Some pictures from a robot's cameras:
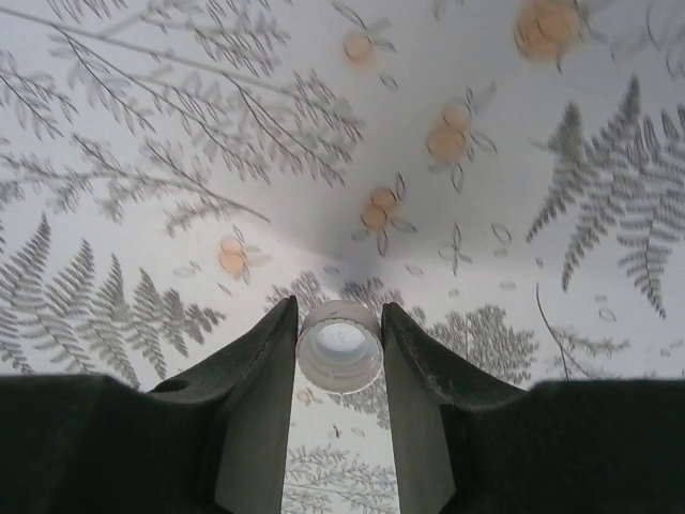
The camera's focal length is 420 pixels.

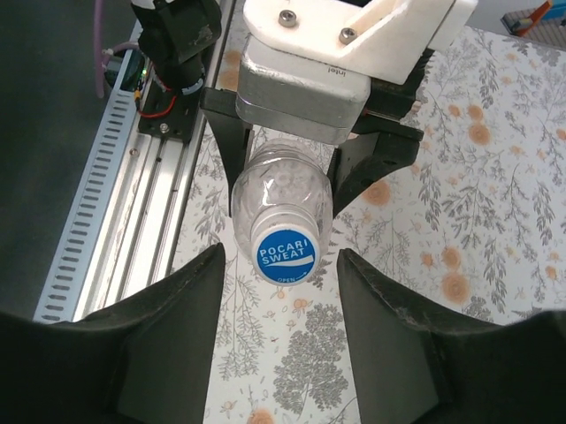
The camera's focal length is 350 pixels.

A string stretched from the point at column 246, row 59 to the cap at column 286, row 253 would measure 7.4 cm.
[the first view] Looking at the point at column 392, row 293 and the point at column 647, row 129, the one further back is the point at column 392, row 293.
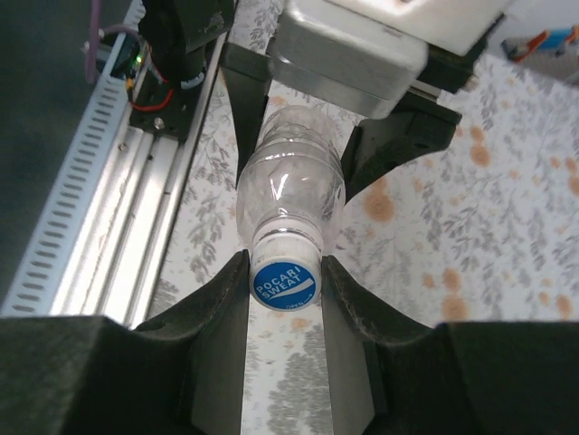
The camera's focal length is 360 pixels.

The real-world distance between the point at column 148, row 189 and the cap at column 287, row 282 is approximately 32.8 cm.
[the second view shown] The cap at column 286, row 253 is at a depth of 14.1 cm.
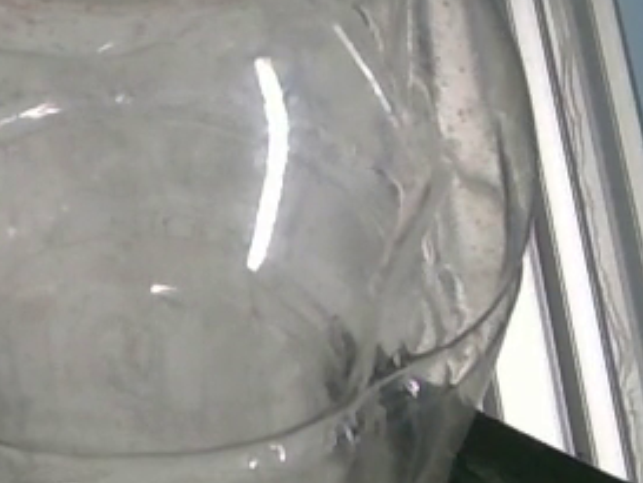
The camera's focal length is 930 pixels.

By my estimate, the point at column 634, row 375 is 35.0 cm from the camera.
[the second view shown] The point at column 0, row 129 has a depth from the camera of 43.9 cm.
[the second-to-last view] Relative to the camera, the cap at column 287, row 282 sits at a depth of 13.7 cm.
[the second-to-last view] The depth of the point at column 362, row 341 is 6.7 cm.
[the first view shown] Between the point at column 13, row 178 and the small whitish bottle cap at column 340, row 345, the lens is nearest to the small whitish bottle cap at column 340, row 345.
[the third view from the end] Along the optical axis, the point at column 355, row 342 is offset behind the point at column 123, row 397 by 5.1 cm.
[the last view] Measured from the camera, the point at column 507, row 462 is 9.3 cm away.
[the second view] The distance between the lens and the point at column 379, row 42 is 10.0 cm.
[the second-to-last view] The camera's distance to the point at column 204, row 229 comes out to 41.8 cm.
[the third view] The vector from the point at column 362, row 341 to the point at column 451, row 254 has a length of 48.8 cm.
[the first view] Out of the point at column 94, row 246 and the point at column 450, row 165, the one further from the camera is the point at column 94, row 246.
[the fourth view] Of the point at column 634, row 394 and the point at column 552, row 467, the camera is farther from the point at column 634, row 394.
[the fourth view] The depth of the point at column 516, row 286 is 34.8 cm.
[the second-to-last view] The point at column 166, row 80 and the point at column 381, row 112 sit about 39.9 cm from each other.
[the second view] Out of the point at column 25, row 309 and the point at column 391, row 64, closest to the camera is the point at column 391, row 64.
